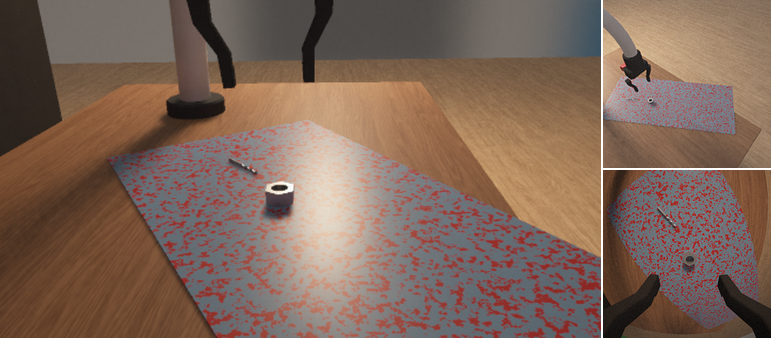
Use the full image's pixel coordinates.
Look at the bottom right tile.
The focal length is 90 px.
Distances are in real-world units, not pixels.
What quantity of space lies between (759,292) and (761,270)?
0.545 meters

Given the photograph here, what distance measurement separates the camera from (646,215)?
164mm

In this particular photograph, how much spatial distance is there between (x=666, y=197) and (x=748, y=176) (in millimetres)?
213

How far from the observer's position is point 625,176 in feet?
0.410

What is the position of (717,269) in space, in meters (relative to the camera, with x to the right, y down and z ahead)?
(0.074, 0.038, 0.214)

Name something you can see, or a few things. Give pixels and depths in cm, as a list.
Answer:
- nut [690,262]: 19.7 cm

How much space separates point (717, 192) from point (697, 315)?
0.384 metres

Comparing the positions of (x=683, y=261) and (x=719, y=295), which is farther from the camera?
(x=719, y=295)

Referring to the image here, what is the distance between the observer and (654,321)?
0.307 metres

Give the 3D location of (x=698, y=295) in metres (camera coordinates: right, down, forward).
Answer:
(0.032, 0.121, 0.244)

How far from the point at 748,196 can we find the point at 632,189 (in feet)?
0.881

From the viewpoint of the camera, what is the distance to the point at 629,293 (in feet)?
0.802

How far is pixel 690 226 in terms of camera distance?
0.580 feet

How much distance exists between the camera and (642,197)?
0.490ft

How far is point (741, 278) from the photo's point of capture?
0.230 m

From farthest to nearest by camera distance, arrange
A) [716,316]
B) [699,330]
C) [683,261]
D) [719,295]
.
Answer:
[699,330] > [716,316] > [719,295] > [683,261]

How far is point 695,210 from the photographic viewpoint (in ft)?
0.542
